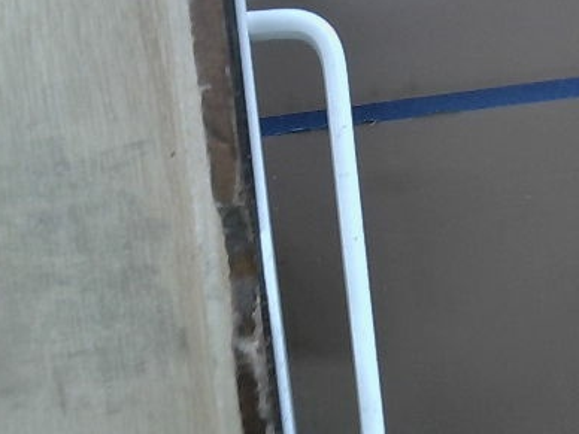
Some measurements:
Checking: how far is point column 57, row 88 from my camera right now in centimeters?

25.4 centimeters

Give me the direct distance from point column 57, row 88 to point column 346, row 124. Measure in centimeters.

10.8 centimeters

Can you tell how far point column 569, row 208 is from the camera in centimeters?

33.9 centimeters

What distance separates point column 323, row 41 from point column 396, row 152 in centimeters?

13.8 centimeters

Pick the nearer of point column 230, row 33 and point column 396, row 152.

point column 230, row 33

